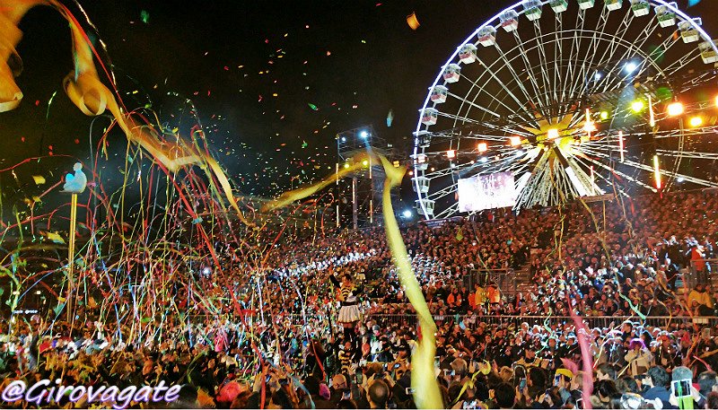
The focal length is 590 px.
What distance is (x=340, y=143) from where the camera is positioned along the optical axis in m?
19.7

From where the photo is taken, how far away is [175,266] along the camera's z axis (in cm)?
1950

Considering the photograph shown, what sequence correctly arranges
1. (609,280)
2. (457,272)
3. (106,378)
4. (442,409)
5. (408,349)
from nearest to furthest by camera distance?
(442,409)
(106,378)
(408,349)
(609,280)
(457,272)

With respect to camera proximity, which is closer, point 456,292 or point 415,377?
point 415,377

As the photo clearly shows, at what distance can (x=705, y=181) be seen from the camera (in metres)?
15.0

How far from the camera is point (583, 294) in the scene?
11.2 meters

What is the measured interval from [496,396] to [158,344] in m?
7.77

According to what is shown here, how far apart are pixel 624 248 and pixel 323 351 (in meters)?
6.79

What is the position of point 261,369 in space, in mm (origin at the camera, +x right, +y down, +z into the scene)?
(-1463, 2467, 8789)

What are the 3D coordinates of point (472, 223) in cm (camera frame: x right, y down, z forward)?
(327, 54, 1683)

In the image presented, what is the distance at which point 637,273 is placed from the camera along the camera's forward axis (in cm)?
1112

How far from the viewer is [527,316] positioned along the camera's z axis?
35.2 ft

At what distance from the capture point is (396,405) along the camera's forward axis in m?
5.72

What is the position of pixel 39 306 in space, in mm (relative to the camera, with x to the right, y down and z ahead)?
(-11731, 3729, 21516)

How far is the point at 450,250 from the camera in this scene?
1569 cm

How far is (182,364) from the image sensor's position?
24.0 ft

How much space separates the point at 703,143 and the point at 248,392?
50.8ft

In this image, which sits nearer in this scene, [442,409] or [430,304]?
[442,409]

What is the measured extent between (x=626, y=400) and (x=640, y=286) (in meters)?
6.41

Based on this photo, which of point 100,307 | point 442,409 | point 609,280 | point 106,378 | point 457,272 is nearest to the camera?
point 442,409

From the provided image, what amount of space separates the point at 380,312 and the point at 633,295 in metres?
5.32

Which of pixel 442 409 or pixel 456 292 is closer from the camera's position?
pixel 442 409

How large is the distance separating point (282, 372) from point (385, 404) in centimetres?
223
